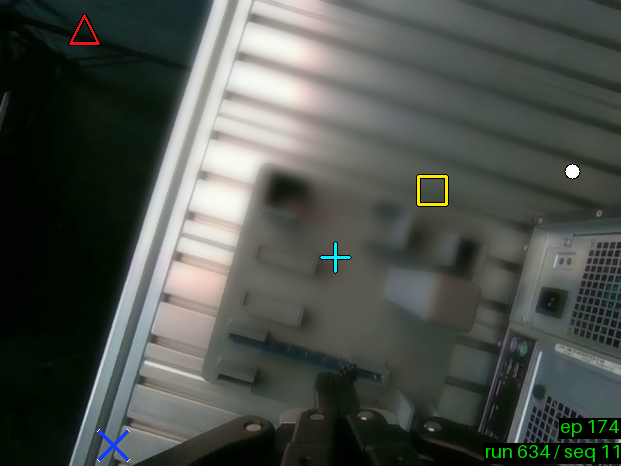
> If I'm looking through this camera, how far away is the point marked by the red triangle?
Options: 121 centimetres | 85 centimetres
121 centimetres
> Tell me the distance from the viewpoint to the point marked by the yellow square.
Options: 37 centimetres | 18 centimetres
37 centimetres
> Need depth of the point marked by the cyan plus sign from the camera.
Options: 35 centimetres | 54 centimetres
35 centimetres
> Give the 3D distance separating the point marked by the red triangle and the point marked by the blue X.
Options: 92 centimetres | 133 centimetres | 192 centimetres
133 centimetres
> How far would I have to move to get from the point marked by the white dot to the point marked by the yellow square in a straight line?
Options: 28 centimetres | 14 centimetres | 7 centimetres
14 centimetres
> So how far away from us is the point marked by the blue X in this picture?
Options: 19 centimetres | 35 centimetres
35 centimetres
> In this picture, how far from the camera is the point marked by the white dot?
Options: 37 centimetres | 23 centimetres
37 centimetres
